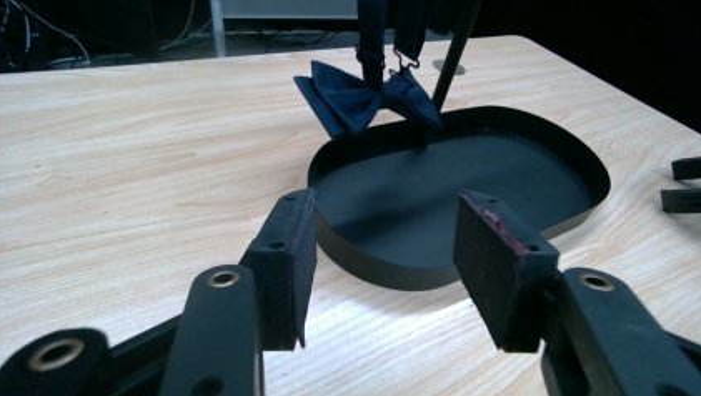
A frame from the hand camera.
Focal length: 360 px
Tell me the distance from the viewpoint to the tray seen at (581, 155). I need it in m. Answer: 0.369 metres.
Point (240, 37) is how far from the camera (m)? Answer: 1.891 metres.
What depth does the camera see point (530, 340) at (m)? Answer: 0.076 metres.
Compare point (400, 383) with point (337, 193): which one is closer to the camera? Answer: Point (400, 383).
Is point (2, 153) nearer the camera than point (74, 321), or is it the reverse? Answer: Point (74, 321).
